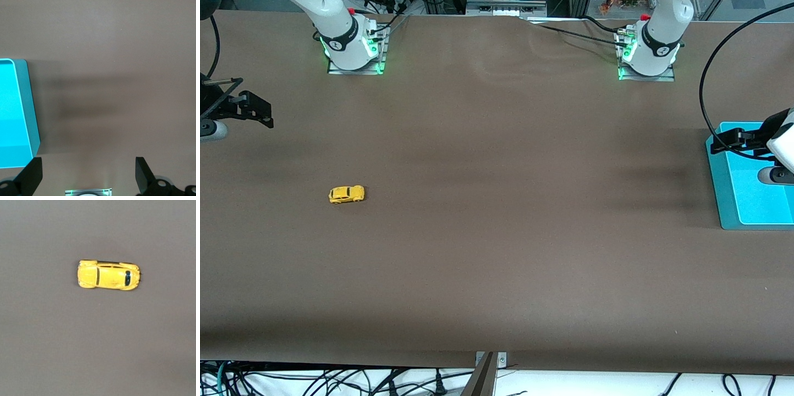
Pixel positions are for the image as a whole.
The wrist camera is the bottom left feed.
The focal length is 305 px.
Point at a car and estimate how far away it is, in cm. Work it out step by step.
Location: (109, 275)
Endpoints: (76, 273), (140, 277)
Apparent span = √((140 − 76)² + (277 − 273)²) = 64 px
Physical span ≈ 10.6 cm
Depth = focal length × physical span ÷ apparent span = 305 × 10.6 ÷ 64 = 50.5 cm
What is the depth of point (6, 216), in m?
0.516
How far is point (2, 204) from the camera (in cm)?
51.1
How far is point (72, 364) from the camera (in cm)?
57.5
